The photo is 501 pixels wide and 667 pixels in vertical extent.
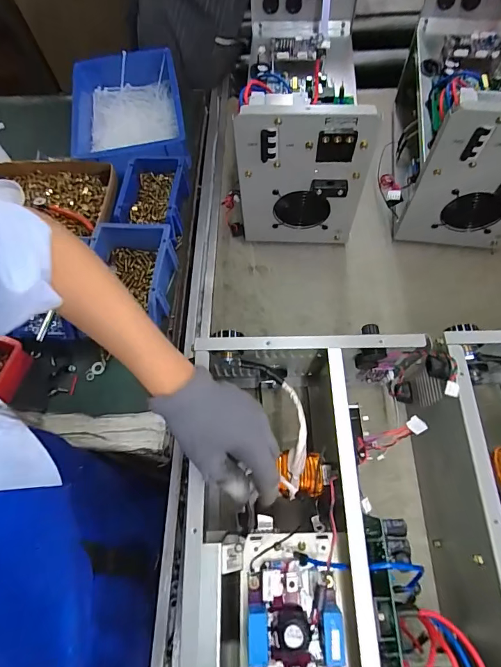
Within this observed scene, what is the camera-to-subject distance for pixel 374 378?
561mm

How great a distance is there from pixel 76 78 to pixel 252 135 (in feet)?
1.87

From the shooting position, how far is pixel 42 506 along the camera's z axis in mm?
275

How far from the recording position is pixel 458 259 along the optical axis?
65.3 cm

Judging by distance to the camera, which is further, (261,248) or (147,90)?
(147,90)

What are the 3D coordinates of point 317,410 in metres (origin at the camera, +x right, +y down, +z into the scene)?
(0.102, 0.113, 0.602)

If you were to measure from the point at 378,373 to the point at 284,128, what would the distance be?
352 millimetres

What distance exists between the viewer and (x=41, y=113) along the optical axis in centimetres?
83.9

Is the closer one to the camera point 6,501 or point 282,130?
point 6,501

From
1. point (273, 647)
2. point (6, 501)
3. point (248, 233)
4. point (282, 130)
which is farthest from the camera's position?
point (248, 233)

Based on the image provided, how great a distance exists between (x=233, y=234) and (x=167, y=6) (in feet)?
1.58

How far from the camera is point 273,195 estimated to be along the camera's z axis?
1.850 feet

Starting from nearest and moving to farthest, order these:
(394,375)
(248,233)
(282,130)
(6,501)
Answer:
(6,501) → (282,130) → (394,375) → (248,233)

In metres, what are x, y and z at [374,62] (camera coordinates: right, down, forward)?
(0.311, -0.683, 0.897)

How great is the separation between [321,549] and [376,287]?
41.9 centimetres

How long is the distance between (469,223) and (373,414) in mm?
338

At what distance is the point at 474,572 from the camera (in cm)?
47.0

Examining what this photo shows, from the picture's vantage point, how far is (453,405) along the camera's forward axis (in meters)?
0.45

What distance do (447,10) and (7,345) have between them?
0.89 meters

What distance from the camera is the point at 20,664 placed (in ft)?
0.81

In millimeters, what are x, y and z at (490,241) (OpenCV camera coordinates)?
(402, -156, 626)

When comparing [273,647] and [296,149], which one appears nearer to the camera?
[273,647]

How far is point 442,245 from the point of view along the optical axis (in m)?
0.66
